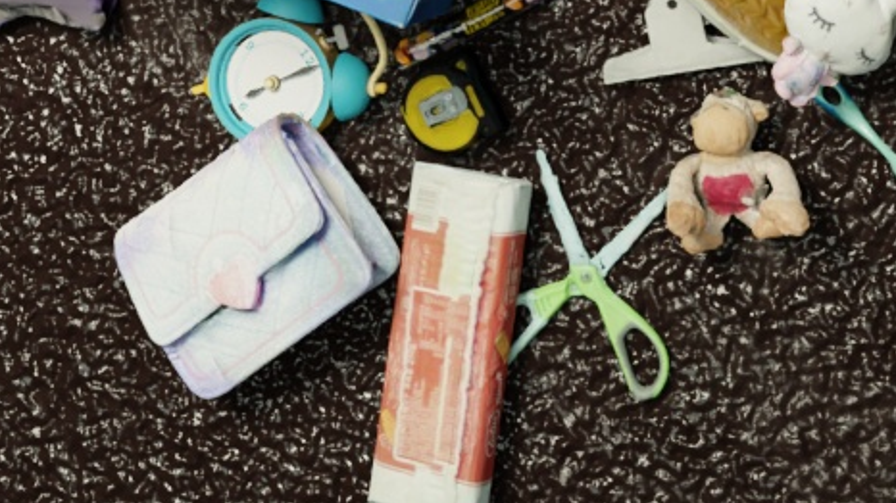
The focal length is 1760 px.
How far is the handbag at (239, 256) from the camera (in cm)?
111.1
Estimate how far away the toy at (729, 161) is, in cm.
106.9
